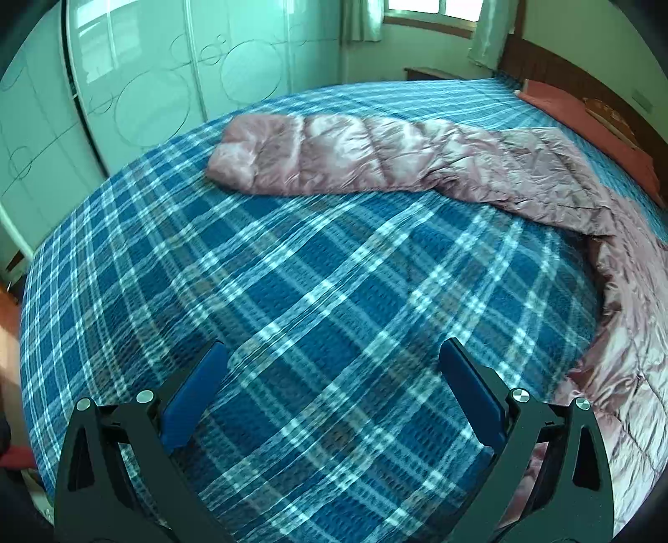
Give me the depth of pixel (222, 94). I need it in centimeters. approx. 144.5 cm
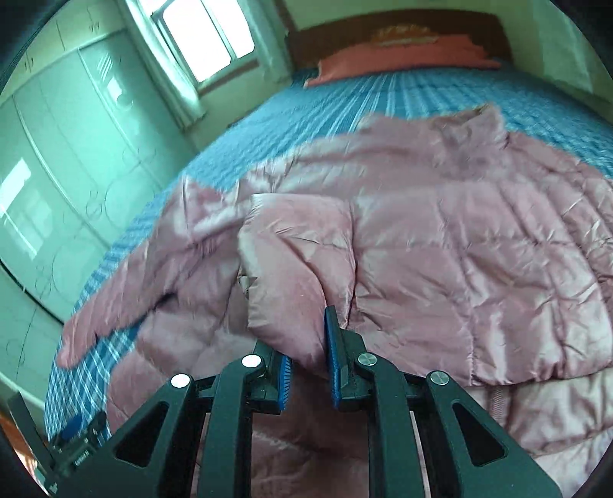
Give me the depth of pixel (158, 154). I need it in centimeters. approx. 191.7 cm
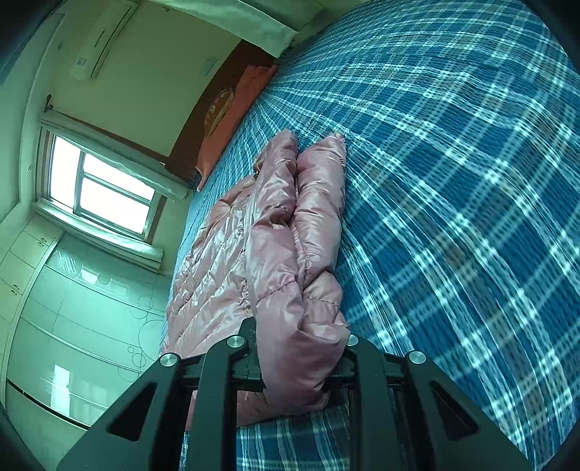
Give me the depth of pixel (156, 171). I need it in centimeters. approx. 182.7 cm
